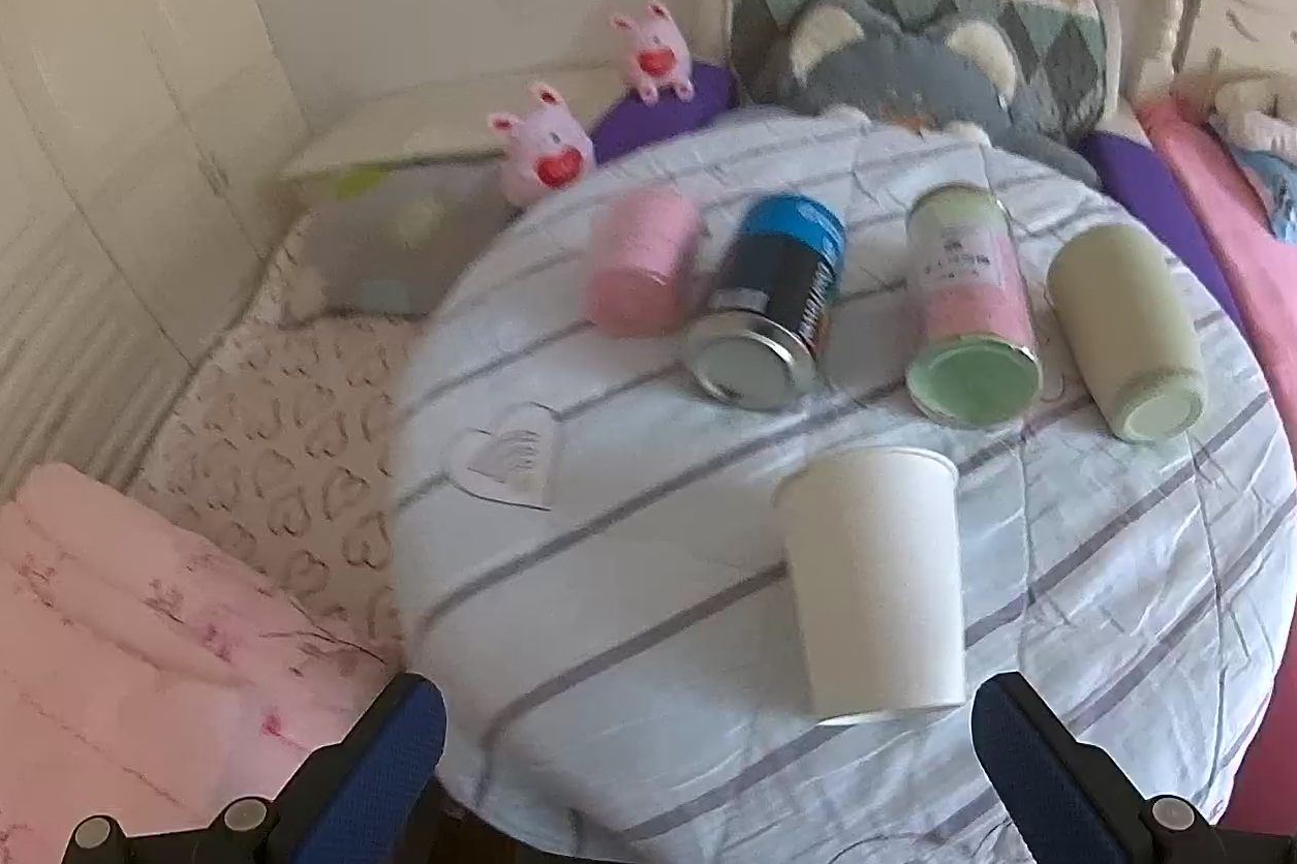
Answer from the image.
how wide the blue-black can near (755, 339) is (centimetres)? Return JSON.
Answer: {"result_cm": 5.6}
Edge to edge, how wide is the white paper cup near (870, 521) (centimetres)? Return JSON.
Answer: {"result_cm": 5.9}
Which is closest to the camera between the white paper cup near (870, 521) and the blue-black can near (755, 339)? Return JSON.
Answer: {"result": "white paper cup"}
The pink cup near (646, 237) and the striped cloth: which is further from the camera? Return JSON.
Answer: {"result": "pink cup"}
